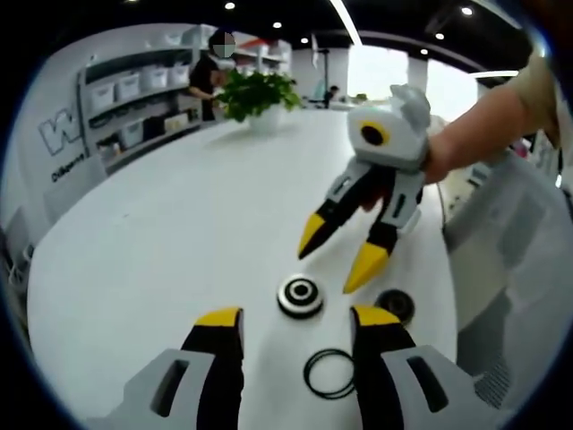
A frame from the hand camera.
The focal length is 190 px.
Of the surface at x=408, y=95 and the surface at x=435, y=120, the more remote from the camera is the surface at x=435, y=120.
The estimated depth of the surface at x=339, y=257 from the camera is 220 mm.
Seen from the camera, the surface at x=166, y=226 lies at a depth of 275 mm.
